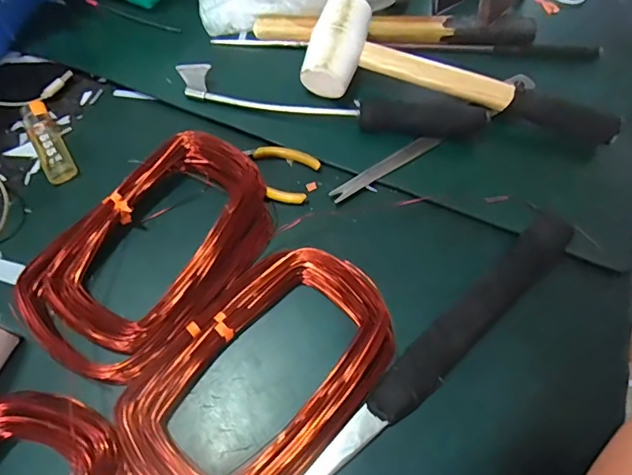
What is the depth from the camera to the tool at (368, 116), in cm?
39.0
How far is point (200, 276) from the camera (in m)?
0.303
